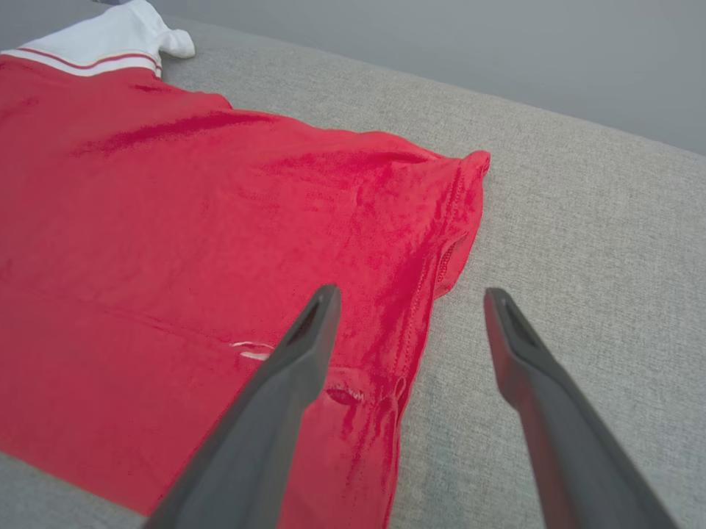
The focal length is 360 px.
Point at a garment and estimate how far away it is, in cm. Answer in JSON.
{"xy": [148, 220], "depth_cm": 21.8}
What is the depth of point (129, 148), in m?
0.242
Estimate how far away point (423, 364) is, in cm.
18.8
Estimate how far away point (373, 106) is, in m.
0.288
